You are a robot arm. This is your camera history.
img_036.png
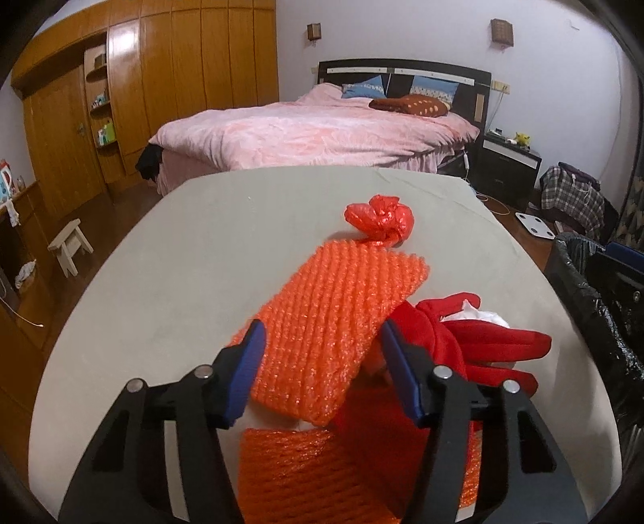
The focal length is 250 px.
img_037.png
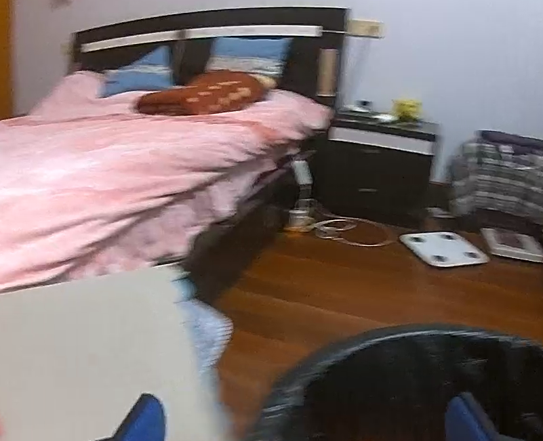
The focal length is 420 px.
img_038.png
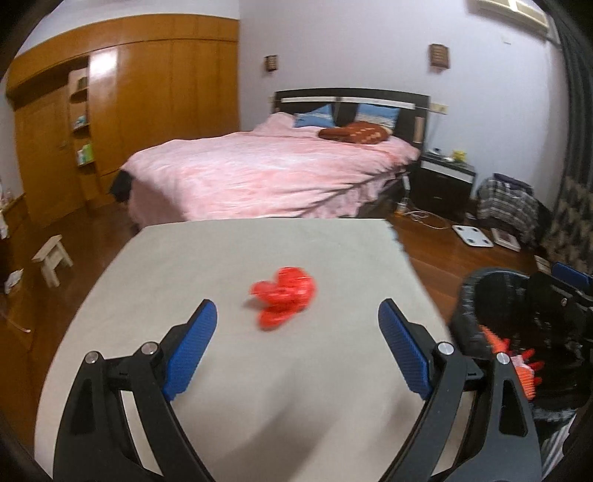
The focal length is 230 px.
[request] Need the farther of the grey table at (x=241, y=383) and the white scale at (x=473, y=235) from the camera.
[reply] the white scale
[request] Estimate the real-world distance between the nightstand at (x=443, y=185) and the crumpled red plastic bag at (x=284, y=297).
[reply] 1.847 m
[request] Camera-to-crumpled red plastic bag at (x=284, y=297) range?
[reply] 0.256 m
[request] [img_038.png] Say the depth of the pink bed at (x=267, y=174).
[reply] 0.739 m
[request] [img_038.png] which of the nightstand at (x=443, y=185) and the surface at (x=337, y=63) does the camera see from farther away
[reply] the surface at (x=337, y=63)
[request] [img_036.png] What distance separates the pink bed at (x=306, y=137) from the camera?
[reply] 0.629 m
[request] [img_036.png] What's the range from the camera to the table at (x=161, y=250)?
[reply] 0.257 m
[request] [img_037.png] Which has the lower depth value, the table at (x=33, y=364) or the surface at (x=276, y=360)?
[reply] the table at (x=33, y=364)
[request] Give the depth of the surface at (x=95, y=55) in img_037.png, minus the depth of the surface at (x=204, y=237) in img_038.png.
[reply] 2.155 m
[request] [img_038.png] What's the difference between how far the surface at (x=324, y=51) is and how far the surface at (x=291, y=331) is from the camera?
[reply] 1.687 m
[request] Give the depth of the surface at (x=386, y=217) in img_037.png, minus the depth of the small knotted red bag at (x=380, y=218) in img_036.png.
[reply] 1.693 m
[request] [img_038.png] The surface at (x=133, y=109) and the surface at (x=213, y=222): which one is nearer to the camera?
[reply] the surface at (x=213, y=222)
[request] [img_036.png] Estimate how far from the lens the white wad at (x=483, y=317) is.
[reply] 0.128 m
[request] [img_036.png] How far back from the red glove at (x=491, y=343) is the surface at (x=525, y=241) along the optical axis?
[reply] 1.017 m
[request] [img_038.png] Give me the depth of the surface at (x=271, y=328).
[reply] 0.255 m
